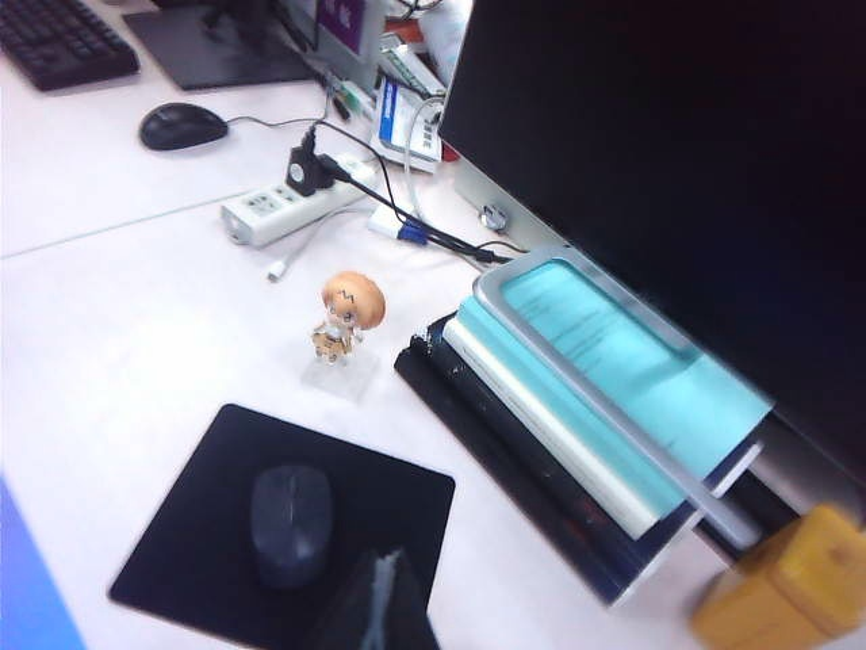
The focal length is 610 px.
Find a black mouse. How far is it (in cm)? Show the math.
Pixel: (179, 125)
Endpoints: (184, 103), (184, 146)
Span in the image = 146 - 103 = 43 px
Physical span ~ 5.6 cm
Depth = focal length * physical span / span in the image = 610 * 5.6 / 43 = 79.4 cm
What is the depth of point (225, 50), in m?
0.97
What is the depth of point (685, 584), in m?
0.54
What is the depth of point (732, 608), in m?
0.47
